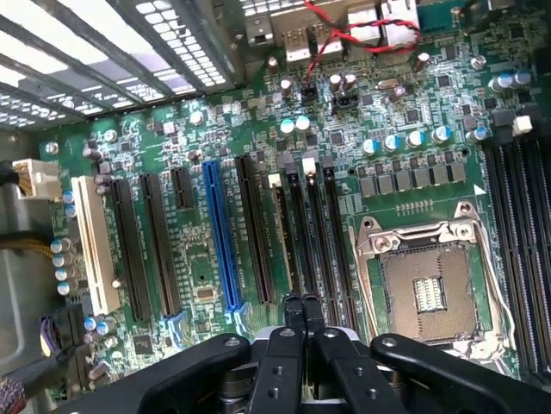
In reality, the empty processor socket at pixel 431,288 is 0.047 m wide.
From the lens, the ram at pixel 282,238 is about 0.205 m away.
